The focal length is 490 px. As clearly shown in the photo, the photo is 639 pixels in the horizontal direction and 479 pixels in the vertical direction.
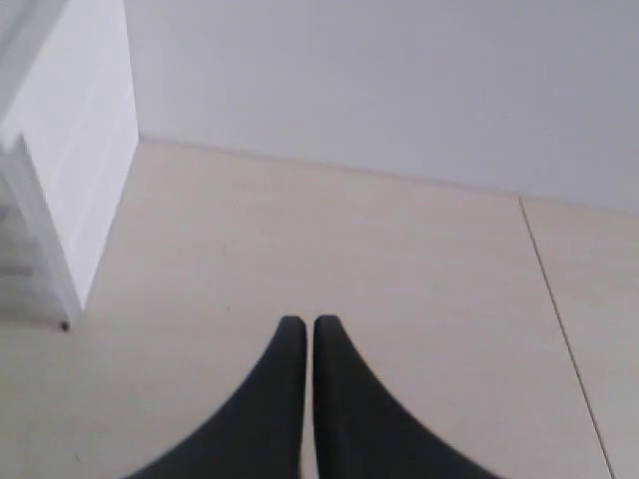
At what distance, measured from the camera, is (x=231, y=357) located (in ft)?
1.522

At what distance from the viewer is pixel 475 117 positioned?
22.27 inches

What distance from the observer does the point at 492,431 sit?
1.531 ft

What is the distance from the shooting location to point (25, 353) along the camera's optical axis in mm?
431

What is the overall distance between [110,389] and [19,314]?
4.41 inches

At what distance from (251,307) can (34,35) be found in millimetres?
298

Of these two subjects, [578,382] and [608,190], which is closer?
[578,382]

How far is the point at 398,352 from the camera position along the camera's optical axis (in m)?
0.499

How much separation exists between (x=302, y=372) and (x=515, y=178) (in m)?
0.621

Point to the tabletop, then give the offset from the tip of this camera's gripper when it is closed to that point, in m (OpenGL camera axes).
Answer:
[556,331], offset (0.266, -0.094, -0.432)

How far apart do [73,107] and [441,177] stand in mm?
443

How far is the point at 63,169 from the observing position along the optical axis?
370 mm

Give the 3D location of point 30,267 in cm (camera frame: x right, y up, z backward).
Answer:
(-22.5, -3.9, -38.9)

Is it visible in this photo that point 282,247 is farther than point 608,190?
No

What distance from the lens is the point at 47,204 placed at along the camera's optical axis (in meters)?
0.348

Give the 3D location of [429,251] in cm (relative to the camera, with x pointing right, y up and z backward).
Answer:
(13.4, -4.0, -58.9)

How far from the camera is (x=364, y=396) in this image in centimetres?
8.0

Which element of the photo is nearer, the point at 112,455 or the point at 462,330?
the point at 112,455
